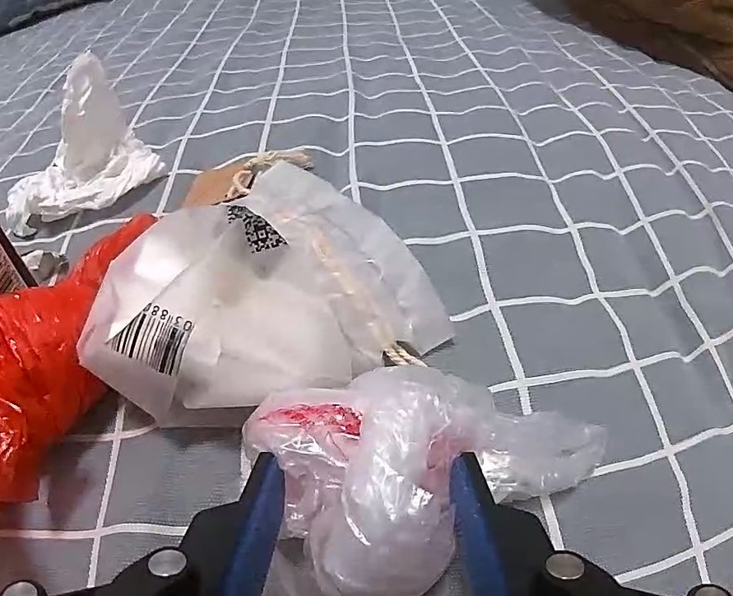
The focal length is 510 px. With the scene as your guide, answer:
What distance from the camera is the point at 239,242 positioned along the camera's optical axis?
0.486 ft

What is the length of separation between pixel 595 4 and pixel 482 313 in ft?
1.443

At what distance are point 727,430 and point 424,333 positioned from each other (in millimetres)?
122

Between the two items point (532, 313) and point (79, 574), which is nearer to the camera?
point (79, 574)

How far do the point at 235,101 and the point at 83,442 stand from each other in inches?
9.43

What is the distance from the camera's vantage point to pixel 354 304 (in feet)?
0.504

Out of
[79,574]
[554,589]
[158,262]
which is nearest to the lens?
[554,589]

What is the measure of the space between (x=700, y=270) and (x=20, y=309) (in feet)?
0.901

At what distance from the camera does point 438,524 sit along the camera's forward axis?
98 millimetres

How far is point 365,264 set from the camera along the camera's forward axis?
16.2cm

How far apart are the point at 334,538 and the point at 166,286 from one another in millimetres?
89

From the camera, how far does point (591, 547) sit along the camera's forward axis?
0.126m

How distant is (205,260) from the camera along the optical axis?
0.147 meters

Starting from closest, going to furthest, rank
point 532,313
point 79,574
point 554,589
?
1. point 554,589
2. point 79,574
3. point 532,313

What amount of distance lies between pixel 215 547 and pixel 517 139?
256 mm

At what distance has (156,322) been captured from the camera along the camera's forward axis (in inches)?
5.37

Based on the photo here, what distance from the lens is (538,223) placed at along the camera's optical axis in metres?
0.220

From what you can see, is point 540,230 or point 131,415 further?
point 540,230

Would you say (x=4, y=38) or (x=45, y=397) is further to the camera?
(x=4, y=38)

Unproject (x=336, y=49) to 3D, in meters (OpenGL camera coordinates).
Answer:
(-0.024, 0.203, -0.380)

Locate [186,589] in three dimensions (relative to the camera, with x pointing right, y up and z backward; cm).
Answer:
(-2.8, -4.5, -6.6)

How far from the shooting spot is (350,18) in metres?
0.449

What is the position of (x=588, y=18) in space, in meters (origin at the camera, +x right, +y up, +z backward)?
(0.236, 0.308, -0.452)
